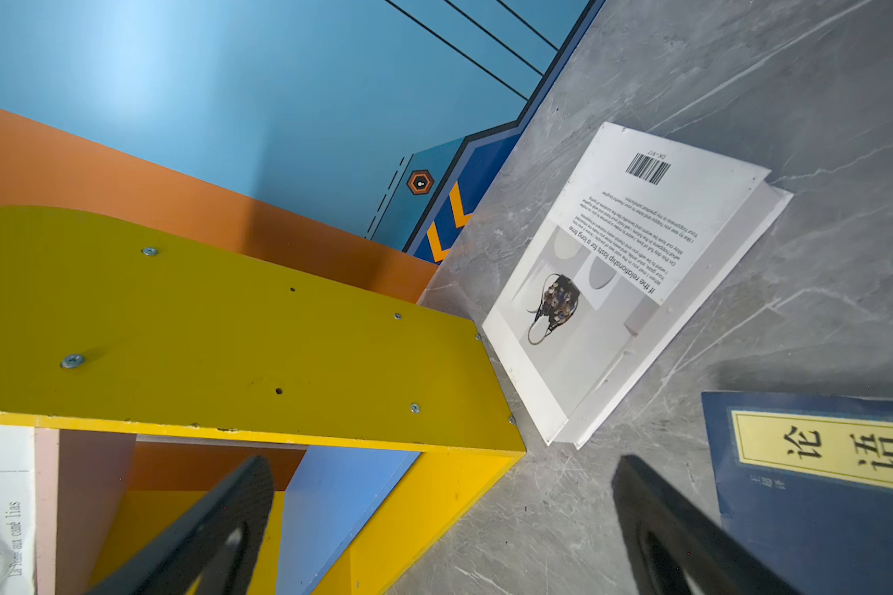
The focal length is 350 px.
Q: On a centred gripper, which side is a bumper pad against the white book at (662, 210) least needed, right or left?
A: left
Q: If you cut the picture in two and binned the half with the white book, which half, left or right, did you bin?
A: right
